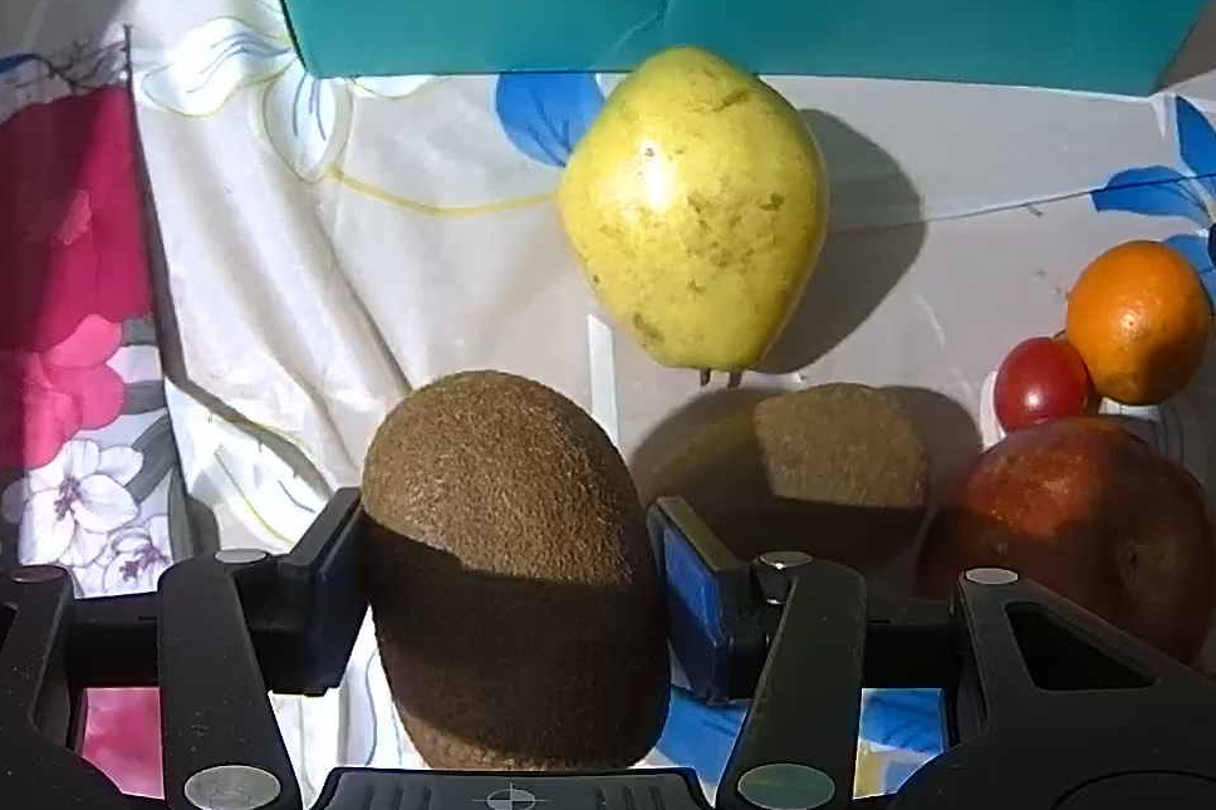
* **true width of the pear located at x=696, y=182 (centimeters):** 5.8
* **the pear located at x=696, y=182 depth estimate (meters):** 0.187
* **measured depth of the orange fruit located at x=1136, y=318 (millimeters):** 192
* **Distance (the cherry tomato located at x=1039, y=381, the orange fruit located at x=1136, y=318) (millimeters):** 30
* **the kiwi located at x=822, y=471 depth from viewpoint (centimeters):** 17.8
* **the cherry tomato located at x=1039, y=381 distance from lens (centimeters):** 20.1
